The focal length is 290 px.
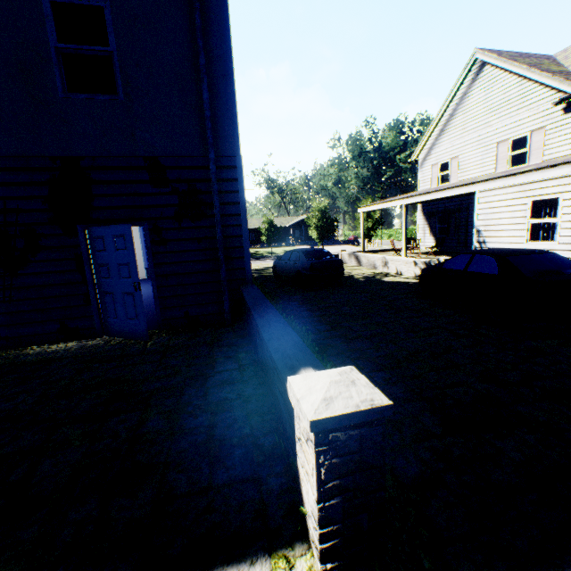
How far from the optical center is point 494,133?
15.8 meters

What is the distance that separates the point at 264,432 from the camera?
2742mm

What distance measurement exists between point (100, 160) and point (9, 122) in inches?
57.5

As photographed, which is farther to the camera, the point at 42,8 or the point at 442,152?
the point at 442,152

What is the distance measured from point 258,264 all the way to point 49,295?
27.9 metres

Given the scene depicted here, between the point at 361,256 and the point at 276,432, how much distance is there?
54.7 ft

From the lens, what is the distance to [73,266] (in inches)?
218

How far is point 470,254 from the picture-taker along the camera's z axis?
7711 mm

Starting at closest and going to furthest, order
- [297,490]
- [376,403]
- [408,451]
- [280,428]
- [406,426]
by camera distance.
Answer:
[376,403]
[297,490]
[280,428]
[408,451]
[406,426]

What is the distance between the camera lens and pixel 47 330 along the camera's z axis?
5.60 metres

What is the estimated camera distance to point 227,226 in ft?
19.9

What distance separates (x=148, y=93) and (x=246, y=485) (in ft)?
21.2

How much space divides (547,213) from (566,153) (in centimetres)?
608

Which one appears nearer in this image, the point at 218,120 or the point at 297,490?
the point at 297,490

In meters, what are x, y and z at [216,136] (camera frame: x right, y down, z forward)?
(-1.39, -2.99, 5.75)

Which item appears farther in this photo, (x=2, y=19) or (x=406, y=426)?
(x=2, y=19)

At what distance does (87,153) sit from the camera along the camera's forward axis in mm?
5293

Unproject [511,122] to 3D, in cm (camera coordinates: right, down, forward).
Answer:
(1176, -847, 1484)

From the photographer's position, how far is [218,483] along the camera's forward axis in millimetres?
2205

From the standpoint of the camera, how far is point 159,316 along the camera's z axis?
19.8 feet

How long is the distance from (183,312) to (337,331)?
3.55 m

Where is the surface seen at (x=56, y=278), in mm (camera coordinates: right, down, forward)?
(-4405, -129, 5496)

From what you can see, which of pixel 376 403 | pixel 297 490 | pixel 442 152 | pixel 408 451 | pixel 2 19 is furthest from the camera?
pixel 442 152
